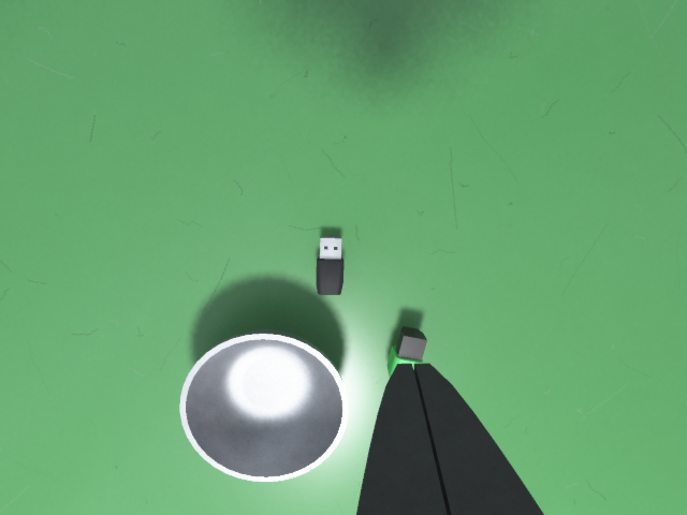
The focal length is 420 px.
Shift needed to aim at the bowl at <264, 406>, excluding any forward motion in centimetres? Approximately 6.8 cm to the left and 11.1 cm down.
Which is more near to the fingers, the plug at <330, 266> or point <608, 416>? I'd say the plug at <330, 266>.
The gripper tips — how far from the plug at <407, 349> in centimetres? Around 11.4 cm to the plug at <407, 349>.
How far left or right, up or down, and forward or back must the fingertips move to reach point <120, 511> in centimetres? It needs 16.4 cm to the left, 18.4 cm down and 6.8 cm forward.
